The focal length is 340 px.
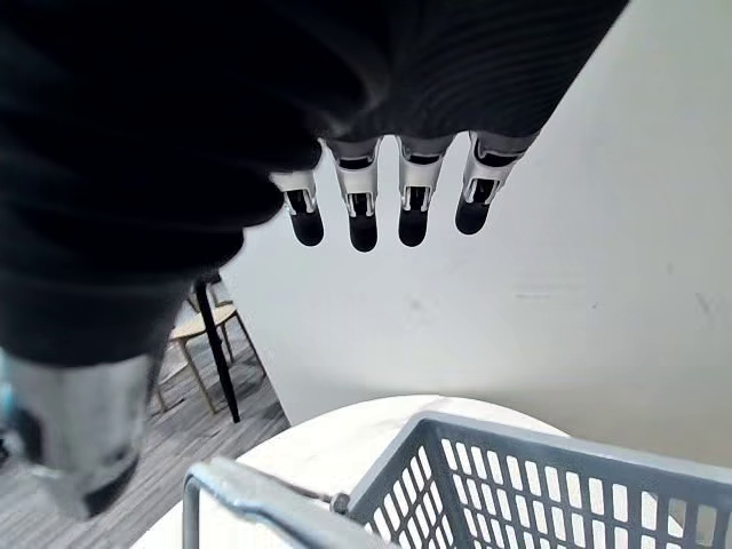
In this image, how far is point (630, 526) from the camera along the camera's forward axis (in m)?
0.233

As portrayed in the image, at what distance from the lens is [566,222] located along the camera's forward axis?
419mm

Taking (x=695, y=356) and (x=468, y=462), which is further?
(x=695, y=356)

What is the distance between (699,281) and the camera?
37.5 centimetres

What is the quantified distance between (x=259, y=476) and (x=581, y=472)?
0.229 metres

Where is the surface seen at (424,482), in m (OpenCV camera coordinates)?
(0.065, 0.185, 0.330)

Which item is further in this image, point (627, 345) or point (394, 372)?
point (394, 372)

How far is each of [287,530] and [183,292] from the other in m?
0.086

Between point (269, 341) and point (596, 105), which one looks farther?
point (269, 341)

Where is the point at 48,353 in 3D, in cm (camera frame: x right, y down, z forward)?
(-5.4, 1.2, 6.1)

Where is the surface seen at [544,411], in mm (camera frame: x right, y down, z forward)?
(305, 200, 562)

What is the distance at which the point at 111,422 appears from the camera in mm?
82

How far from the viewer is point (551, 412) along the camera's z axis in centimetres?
55.6

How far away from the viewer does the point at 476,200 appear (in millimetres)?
151

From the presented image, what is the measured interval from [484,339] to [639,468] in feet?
1.129

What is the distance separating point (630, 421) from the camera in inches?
19.45

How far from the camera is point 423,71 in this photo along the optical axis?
0.203 ft

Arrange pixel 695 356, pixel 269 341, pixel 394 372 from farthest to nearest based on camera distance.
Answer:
pixel 269 341 > pixel 394 372 > pixel 695 356

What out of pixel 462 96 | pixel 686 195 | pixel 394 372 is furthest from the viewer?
pixel 394 372

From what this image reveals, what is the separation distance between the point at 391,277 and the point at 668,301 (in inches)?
14.29

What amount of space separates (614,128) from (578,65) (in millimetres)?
387

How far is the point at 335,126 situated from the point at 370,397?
2.541 ft

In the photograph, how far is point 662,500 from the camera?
214 millimetres
